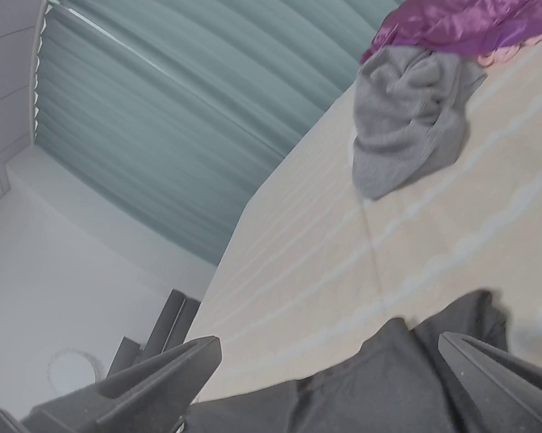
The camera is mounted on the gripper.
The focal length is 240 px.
Camera-to-surface at 216,99 range (m)? 1.51
What's the distance to the surface at 187,305 from the camera position (m)? 2.36
In the actual world, the surface at 216,99 is how far from the surface at 337,95 (m)? 0.78
Check whether the distance from the camera to the surface at 129,311 exceeds 3 m. No.
I'd like to know how much farther the surface at 329,99 is than the surface at 447,125 from where the camera is. (Unit: m) 1.15
